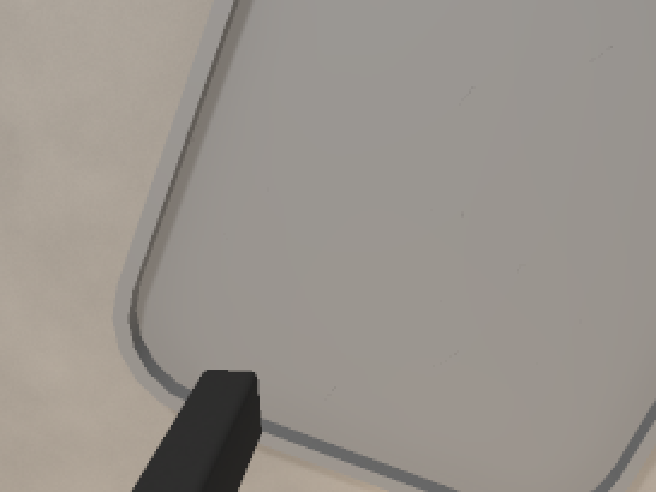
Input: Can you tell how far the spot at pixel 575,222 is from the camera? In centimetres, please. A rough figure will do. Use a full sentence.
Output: The range from the camera to the spot at pixel 575,222 is 26 cm.
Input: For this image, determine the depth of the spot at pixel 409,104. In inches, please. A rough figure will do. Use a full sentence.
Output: Relative to the camera, the spot at pixel 409,104 sits at a depth of 10 in.
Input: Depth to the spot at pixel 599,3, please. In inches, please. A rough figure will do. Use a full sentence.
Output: Measured from the camera, the spot at pixel 599,3 is 9 in away.
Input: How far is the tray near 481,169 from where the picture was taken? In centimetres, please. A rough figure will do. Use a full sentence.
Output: The tray near 481,169 lies at roughly 26 cm from the camera.
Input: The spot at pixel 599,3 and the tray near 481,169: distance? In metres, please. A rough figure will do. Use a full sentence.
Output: The distance from the spot at pixel 599,3 to the tray near 481,169 is 0.06 m.
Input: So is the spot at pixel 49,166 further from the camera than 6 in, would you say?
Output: yes
